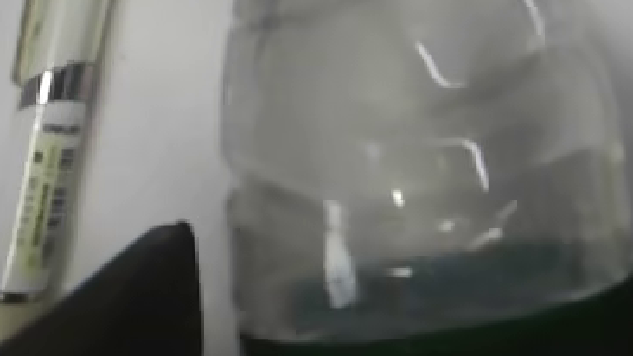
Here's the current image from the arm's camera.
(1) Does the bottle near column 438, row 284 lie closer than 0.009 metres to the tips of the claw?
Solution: No.
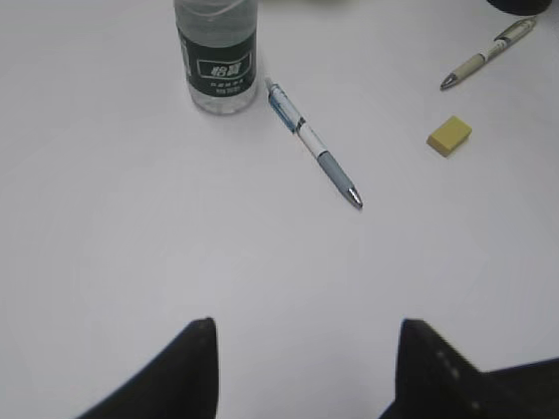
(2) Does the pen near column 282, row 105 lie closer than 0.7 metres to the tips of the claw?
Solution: Yes.
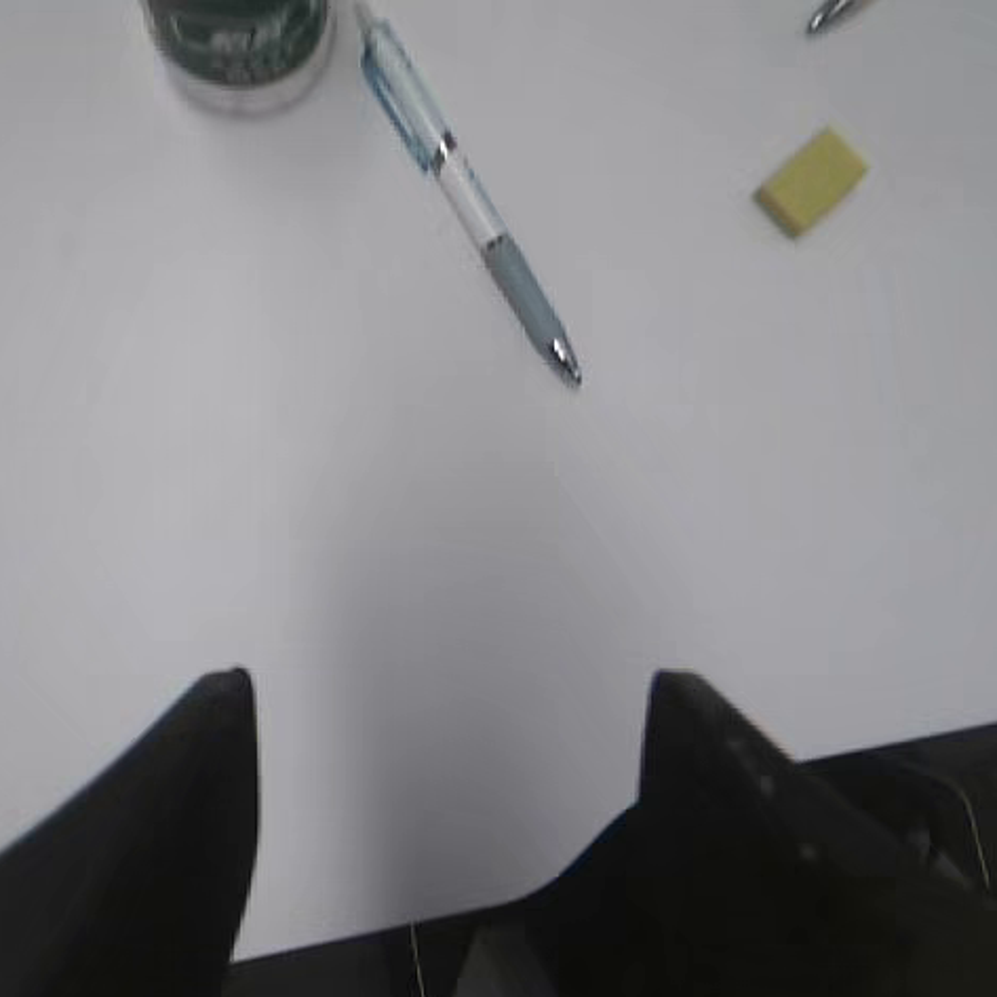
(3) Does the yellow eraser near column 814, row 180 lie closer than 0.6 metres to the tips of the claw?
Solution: Yes.
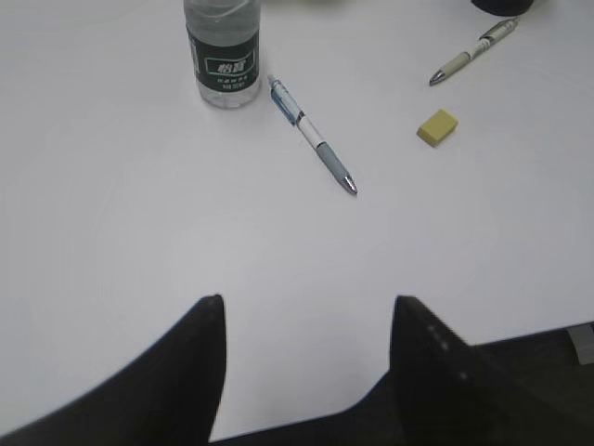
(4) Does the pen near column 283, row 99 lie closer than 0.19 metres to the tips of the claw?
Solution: No.
